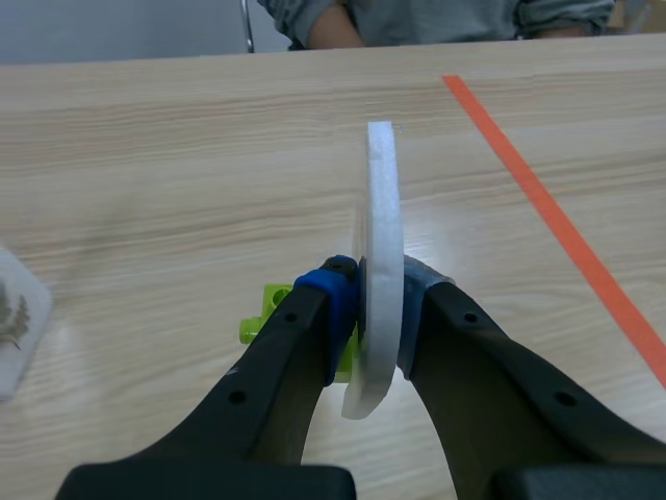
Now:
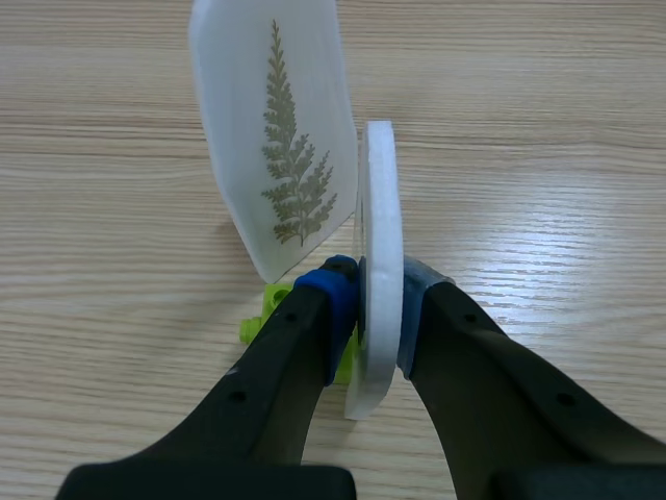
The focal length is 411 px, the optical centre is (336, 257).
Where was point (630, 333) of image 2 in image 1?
hidden
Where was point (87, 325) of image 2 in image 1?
out of view
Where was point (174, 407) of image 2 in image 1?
out of view
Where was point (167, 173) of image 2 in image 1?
out of view
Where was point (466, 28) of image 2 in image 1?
[174, 137]
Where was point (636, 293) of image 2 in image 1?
hidden
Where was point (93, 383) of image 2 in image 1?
out of view
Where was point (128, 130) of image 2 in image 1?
out of view
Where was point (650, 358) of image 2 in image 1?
hidden
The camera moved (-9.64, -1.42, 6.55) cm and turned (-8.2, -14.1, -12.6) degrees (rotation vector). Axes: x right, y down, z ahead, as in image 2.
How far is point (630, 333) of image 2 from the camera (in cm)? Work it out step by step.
Same point in image 1: hidden, so can't triangulate
Depth by eye ≈ 16.0 cm
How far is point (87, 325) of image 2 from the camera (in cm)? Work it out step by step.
Same point in image 1: out of view, so can't triangulate
Depth by eye ≈ 17.1 cm
